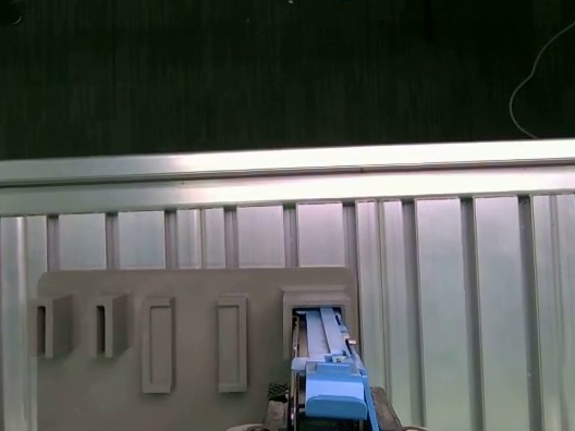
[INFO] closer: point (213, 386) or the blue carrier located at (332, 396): The blue carrier located at (332, 396).
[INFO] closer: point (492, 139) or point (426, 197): Point (426, 197).
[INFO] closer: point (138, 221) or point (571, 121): Point (138, 221).
